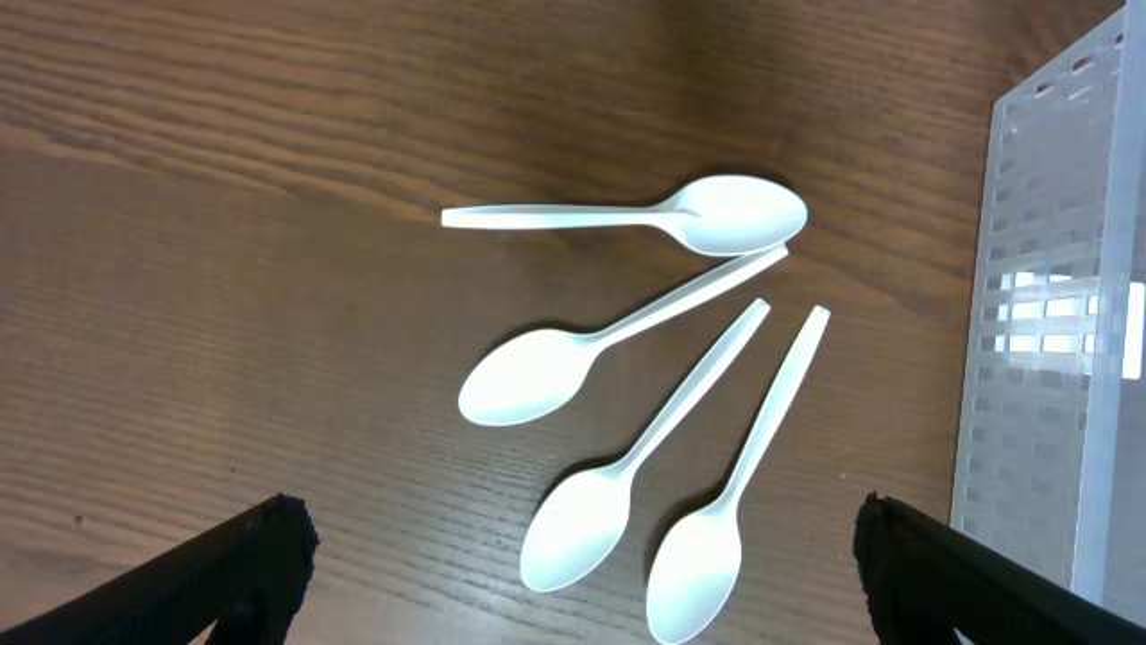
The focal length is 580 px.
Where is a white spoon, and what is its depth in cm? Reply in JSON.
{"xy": [735, 214], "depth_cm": 27.0}
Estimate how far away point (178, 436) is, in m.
0.278
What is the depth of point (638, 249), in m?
0.278
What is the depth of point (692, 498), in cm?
27.4
